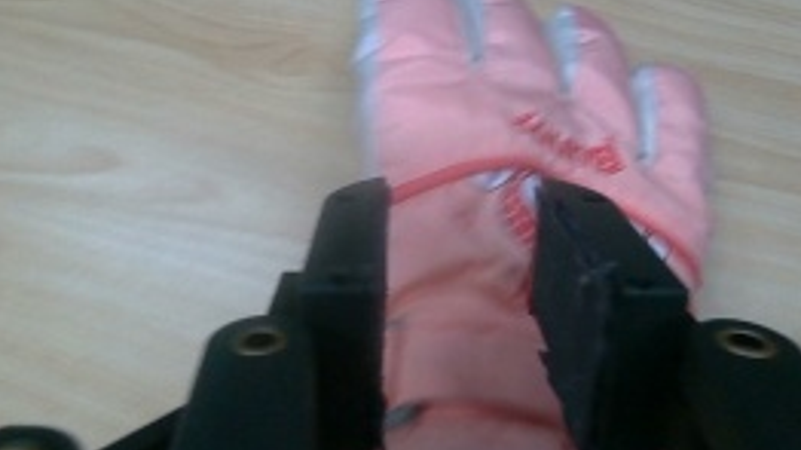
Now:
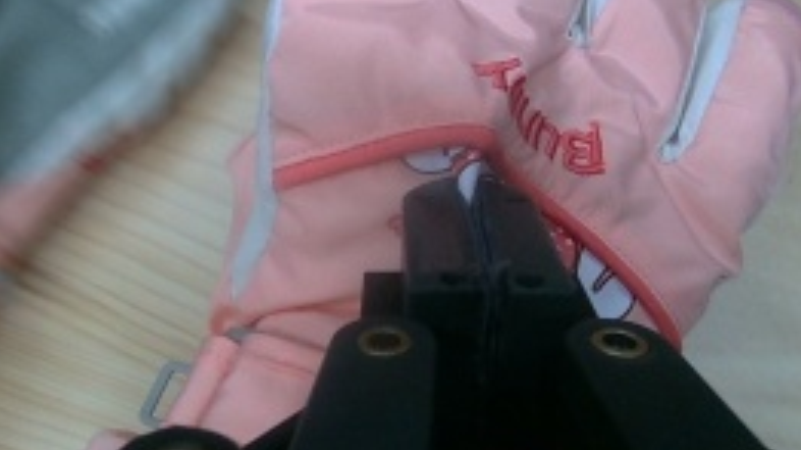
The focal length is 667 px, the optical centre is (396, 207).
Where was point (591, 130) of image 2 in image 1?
moved
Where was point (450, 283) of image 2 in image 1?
on the gripper
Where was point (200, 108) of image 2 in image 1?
out of view
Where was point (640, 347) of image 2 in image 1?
on the gripper
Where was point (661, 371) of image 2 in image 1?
on the gripper
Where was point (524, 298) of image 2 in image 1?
on the gripper
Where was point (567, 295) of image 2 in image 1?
on the gripper
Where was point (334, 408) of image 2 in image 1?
on the gripper
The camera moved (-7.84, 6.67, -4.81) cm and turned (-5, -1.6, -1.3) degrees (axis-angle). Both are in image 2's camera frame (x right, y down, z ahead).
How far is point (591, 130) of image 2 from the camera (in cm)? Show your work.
In image 1: it moved, so can't triangulate
Depth by eye ~ 12.5 cm
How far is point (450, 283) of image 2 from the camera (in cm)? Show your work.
In image 1: it moves with the camera, so can't triangulate
Depth by eye ~ 8.2 cm
